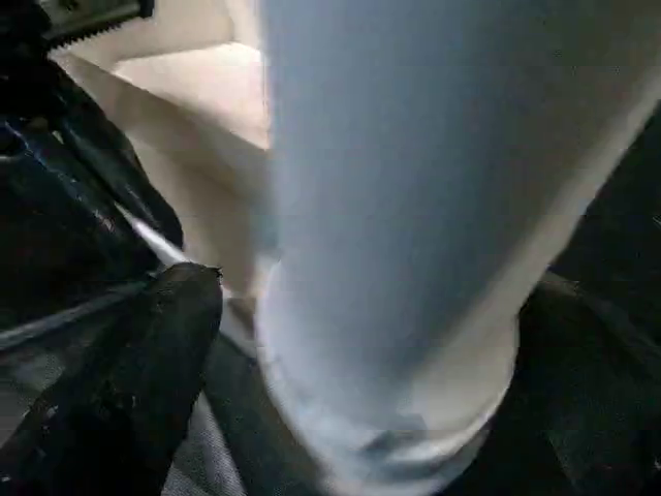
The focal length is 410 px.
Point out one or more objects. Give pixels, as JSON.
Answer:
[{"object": "tube", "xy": [413, 206]}]

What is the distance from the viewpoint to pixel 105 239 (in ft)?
0.60
